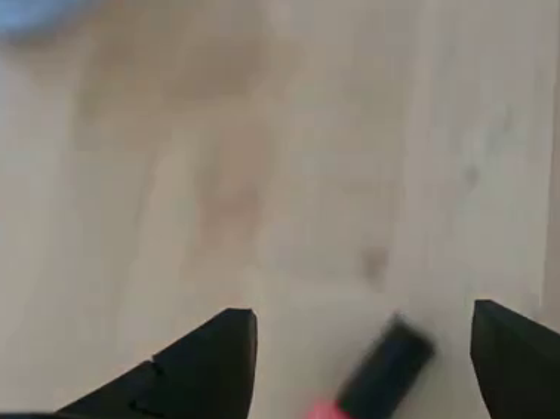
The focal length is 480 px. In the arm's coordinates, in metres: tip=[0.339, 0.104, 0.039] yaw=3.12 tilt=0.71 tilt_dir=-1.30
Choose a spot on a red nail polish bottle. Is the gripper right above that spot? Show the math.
Red nail polish bottle: at (351, 409)
Going straight down, the gripper lands at: (381, 335)
Error right in the picture: about -0.009 m
Error up in the picture: about -0.020 m
Picture right, in the arm's axes = (cos(yaw), sin(yaw)) = (cos(3.12), sin(3.12)) = (-1.000, 0.022)
Picture up, in the arm's axes = (-sin(yaw), cos(yaw)) = (-0.022, -1.000)
Move = error right * picture right + error up * picture up = -0.009 * (-1.000, 0.022) + (-0.020) * (-0.022, -1.000) = (0.009, 0.020) m
Goal = tip + move = (0.339, 0.104) + (0.009, 0.020) = (0.348, 0.124) m
Distance to move = sqrt(0.009^2 + 0.020^2) = 0.022 m
Lined up (within 0.02 m)? 0.022 >= 0.02, so no
